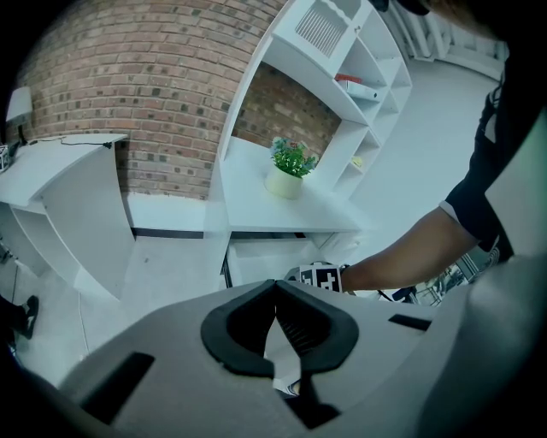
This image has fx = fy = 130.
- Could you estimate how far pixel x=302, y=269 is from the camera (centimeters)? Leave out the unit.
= 26.1
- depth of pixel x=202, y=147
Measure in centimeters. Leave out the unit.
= 64.2
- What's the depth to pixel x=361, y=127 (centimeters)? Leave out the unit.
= 63.0
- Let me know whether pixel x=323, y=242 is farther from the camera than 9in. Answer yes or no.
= Yes.
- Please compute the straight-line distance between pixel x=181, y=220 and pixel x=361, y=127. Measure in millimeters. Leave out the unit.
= 1394
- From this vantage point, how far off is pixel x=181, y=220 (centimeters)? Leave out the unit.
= 85.4
